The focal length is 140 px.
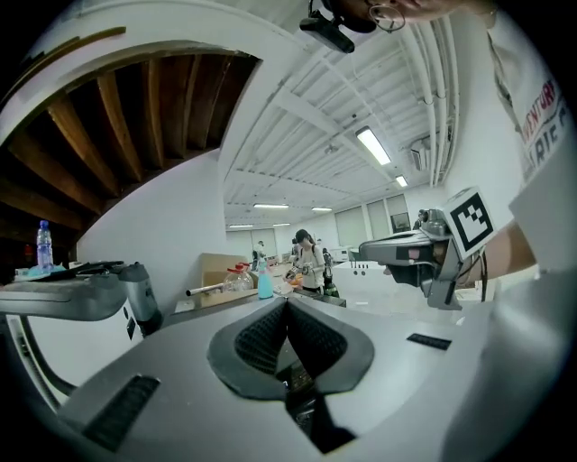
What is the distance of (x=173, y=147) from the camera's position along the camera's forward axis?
1041 millimetres

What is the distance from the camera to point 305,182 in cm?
348.1

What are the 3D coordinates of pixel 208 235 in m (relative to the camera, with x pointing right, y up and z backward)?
(-0.944, -0.045, -1.544)

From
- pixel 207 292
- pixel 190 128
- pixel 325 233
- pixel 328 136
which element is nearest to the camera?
pixel 207 292

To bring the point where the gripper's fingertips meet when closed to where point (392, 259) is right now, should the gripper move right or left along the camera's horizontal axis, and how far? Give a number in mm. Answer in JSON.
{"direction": "right", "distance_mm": 129}

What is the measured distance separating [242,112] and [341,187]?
3686 millimetres

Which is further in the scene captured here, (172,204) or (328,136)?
(328,136)

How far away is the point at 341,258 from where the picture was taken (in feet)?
17.244

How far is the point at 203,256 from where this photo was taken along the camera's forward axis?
1.373 meters

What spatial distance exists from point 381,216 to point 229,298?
17.880ft

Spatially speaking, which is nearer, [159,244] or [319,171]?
[159,244]

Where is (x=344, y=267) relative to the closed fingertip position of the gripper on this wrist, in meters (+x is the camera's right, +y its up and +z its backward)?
(1.474, -0.852, -3.081)

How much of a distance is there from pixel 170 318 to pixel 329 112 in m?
2.342

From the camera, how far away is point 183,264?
1.271m

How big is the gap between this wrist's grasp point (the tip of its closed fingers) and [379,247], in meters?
0.129

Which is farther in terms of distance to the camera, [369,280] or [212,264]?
[369,280]

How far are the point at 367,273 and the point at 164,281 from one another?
3.576m

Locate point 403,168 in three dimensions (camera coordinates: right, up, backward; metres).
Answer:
(3.170, 1.702, -2.792)

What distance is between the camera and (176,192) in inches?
50.20

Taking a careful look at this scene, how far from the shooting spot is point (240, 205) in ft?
14.333

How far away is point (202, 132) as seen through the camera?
3.710 feet

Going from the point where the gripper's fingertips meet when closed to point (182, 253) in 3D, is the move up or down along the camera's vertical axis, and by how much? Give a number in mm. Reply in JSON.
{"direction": "down", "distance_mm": 186}

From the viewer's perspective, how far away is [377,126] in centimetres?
152.7

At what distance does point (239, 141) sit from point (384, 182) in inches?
176.09

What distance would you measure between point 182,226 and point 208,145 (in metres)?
1.064

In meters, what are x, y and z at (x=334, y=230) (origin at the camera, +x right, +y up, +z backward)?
(1.882, 0.034, -5.121)

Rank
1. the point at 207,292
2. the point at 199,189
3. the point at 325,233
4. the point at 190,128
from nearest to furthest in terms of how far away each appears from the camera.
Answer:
the point at 207,292
the point at 190,128
the point at 199,189
the point at 325,233
